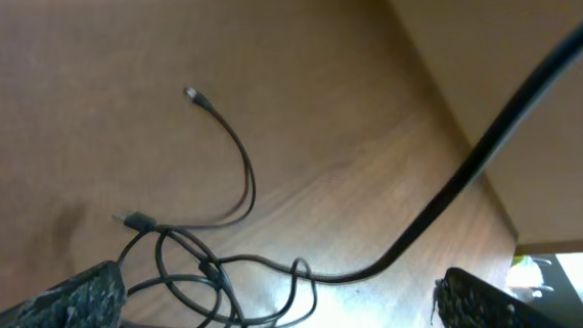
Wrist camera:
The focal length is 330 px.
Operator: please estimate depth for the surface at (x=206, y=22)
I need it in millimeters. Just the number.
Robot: 391
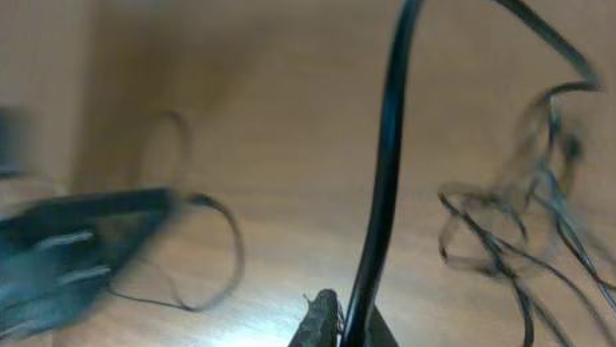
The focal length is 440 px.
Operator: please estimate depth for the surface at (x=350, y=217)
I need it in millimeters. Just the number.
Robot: 481
